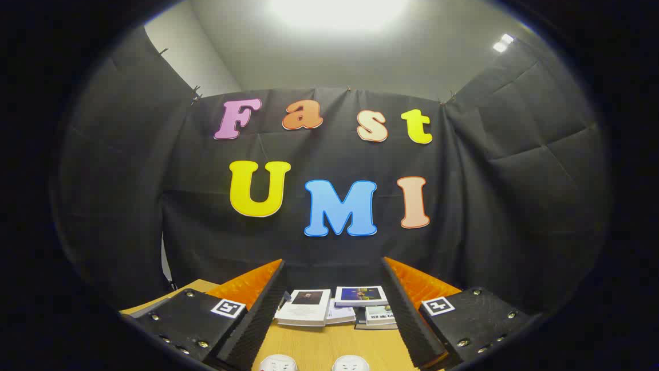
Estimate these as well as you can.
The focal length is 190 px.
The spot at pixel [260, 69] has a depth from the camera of 80.6 inches.
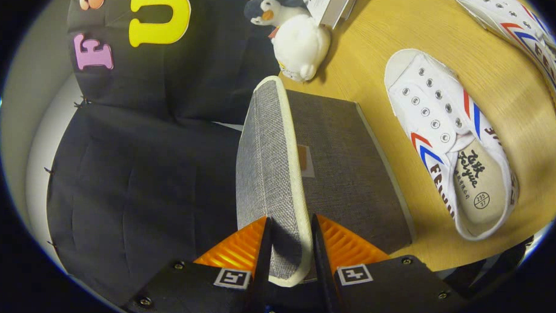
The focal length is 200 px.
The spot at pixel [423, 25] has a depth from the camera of 6.2 inches.
